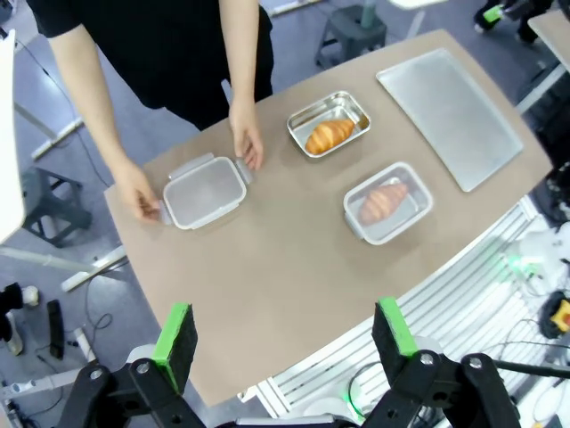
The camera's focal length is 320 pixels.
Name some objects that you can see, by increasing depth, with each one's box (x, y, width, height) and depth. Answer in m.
1. croissant: [360, 183, 48, 43]; 0.695 m
2. metal food container: [344, 162, 90, 83]; 0.719 m
3. croissant: [305, 119, 49, 35]; 0.730 m
4. metal food container: [288, 91, 82, 67]; 0.789 m
5. gray plastic stool: [21, 168, 71, 80]; 1.269 m
6. gray plastic stool: [315, 5, 72, 64]; 1.458 m

